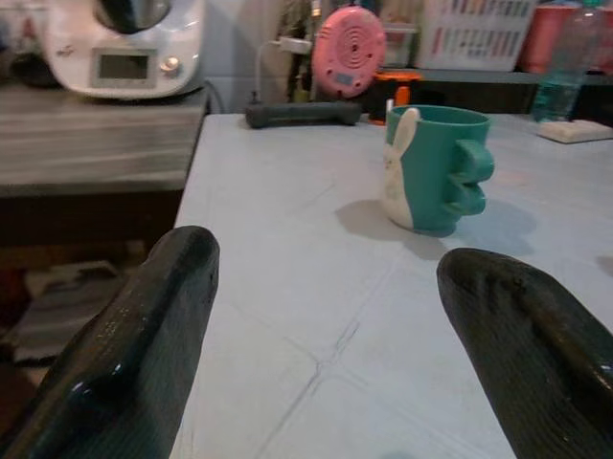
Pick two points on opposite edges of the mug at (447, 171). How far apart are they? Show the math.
True size ≈ 8.4 cm
Opposite edges: (385, 167), (492, 175)
Size in the image = √((492 - 385)² + (175 - 167)²) = 107 px
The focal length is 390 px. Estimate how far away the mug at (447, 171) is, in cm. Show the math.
Depth = focal length × true size / size in the image = 390 × 8.4 / 107 = 30.6 cm
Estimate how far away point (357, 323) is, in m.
0.233
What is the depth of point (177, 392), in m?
0.072
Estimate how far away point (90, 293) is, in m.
0.920
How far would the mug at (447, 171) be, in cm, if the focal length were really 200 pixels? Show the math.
Depth = focal length × true size / size in the image = 200 × 8.4 / 107 = 15.7 cm
